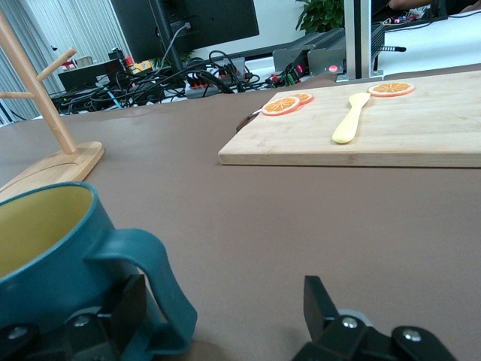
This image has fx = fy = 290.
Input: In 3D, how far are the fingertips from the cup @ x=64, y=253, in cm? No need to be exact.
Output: Something like 9 centimeters.
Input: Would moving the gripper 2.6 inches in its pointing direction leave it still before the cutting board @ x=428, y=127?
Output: yes
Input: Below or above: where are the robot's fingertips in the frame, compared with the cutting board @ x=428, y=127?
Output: In the frame, the robot's fingertips are below the cutting board @ x=428, y=127.
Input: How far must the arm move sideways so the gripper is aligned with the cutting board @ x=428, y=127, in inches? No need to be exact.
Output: That's 8 inches right.
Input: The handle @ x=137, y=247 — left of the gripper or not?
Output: yes
